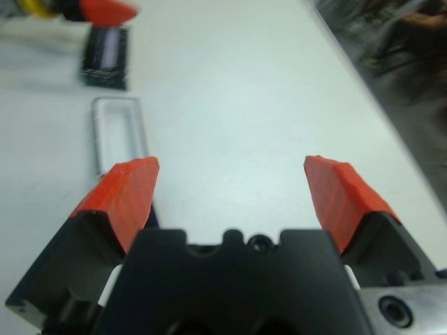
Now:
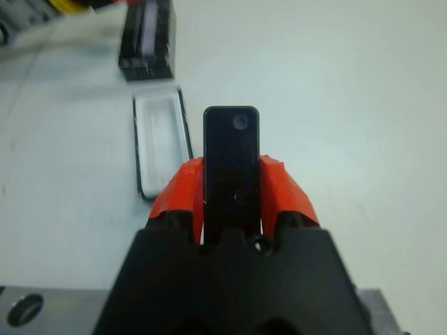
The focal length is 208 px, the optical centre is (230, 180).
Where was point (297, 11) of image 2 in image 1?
[228, 61]
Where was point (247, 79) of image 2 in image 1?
[189, 103]
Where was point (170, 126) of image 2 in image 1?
[126, 127]
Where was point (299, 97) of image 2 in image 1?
[225, 122]
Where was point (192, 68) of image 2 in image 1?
[144, 85]
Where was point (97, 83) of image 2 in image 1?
[52, 80]
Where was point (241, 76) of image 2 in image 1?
[184, 99]
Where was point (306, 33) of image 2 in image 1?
[233, 78]
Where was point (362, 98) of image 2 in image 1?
[265, 129]
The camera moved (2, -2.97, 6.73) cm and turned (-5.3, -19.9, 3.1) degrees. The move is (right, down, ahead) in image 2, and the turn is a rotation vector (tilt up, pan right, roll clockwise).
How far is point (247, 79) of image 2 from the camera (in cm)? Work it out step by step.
In image 1: (189, 103)
Lens distortion: small
Corrected for the turn = (189, 103) rotated by (5.3, 19.9, -3.1) degrees = (257, 82)
Shift in x = 257 − 247 = 10 px
Pixels from centre = 257 − 230 = 27 px
Depth = (focal length × move right − pixels from centre × move ahead) ÷ shift = (208 × 2 − 27 × 6.73) ÷ 10 = (416 − 181.71) ÷ 10 = 234.29 ÷ 10 = 23.4 cm
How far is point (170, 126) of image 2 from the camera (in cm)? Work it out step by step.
In image 1: (126, 127)
Lens distortion: small
Corrected for the turn = (126, 127) rotated by (5.3, 19.9, -3.1) degrees = (201, 116)
Shift in x = 201 − 170 = 31 px
Pixels from centre = 201 − 230 = -29 px
Depth = (focal length × move right − pixels from centre × move ahead) ÷ shift = (208 × 2 − (-29) × 6.73) ÷ 31 = (416 − (-195.17)) ÷ 31 = 611.17 ÷ 31 = 19.7 cm
